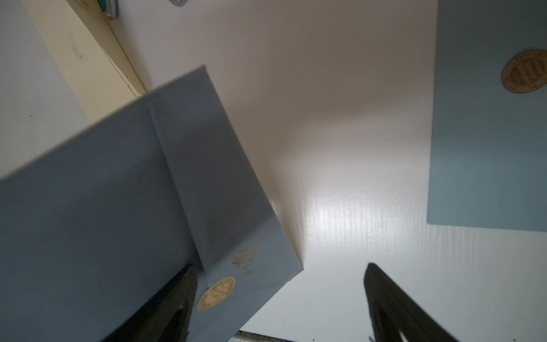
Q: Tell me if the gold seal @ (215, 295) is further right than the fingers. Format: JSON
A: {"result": false}
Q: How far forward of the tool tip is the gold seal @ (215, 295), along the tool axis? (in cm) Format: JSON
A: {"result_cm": 1.3}
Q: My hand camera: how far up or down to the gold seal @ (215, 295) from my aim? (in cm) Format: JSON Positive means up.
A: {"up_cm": -3.6}
